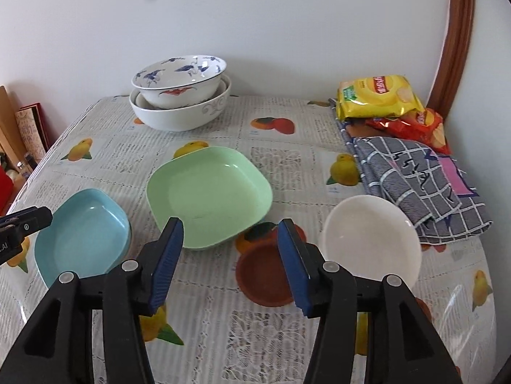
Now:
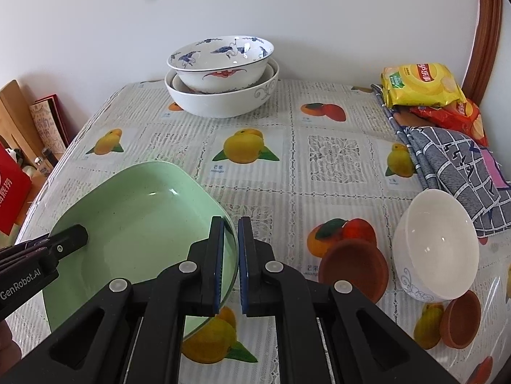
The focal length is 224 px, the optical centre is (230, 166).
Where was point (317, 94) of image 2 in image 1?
[271, 109]
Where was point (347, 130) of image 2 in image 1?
[293, 142]
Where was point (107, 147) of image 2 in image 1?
[79, 154]
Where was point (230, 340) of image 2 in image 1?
[161, 323]
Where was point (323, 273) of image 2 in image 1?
[240, 271]
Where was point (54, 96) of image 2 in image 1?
[38, 104]
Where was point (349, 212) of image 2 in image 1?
[281, 217]
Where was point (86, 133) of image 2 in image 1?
[62, 141]
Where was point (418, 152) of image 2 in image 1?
[363, 161]
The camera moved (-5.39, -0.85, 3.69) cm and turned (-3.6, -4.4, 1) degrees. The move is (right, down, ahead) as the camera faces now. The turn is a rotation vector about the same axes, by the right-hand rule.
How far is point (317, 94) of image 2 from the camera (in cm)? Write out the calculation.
Match in image 1: (271, 109)
Lens distortion: too large to triangulate
Depth by eye ≈ 40.2 cm
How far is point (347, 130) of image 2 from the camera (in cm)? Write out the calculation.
Match in image 1: (293, 142)
Lens distortion: too large to triangulate
Depth by eye ≈ 32.2 cm
